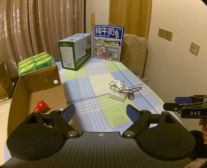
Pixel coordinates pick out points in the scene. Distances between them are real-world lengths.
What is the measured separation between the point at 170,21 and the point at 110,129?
3.256ft

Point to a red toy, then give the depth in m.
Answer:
[41,107], 0.339 m

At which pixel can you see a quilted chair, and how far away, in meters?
(134,54), 0.897 meters

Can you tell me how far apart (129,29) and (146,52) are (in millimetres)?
375

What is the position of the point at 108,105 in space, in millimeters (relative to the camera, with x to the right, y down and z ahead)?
(31, 103, 418)

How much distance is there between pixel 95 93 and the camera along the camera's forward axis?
475 millimetres

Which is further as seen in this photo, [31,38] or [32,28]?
[31,38]

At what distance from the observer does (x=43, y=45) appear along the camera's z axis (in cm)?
122.6

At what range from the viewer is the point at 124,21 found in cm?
72.5

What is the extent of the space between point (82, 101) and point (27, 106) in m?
0.282

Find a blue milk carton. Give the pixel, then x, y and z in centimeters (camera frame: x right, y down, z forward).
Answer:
(108, 42), at (5.6, -29.6, 68.4)

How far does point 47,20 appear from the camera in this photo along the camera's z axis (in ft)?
3.525

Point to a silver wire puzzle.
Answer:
[116, 84]

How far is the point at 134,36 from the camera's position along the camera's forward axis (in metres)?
0.805

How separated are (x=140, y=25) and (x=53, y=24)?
3.894ft

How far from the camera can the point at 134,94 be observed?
476 millimetres

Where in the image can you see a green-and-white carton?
[75, 51]

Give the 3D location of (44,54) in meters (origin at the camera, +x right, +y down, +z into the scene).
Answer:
(-0.443, -0.219, 0.636)

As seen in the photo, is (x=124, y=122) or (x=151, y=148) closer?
(x=151, y=148)

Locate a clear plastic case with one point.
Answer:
(117, 95)

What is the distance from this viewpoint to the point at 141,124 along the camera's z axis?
0.070m

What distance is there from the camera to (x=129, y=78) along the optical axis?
585 millimetres

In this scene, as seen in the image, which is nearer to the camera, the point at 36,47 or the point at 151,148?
the point at 151,148
